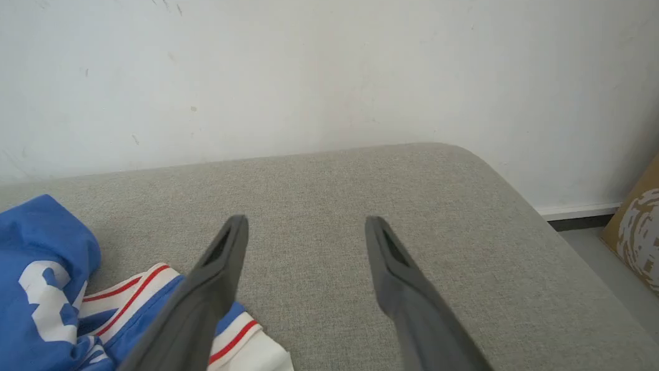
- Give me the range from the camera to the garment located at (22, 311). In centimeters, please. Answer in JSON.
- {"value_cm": 19.2}
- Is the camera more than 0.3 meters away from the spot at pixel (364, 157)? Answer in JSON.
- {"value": true}
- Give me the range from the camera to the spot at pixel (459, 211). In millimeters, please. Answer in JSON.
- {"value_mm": 351}
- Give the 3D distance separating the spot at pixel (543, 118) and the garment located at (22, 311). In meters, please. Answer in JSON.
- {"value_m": 0.769}
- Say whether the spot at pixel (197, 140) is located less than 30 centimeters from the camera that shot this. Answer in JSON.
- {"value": false}
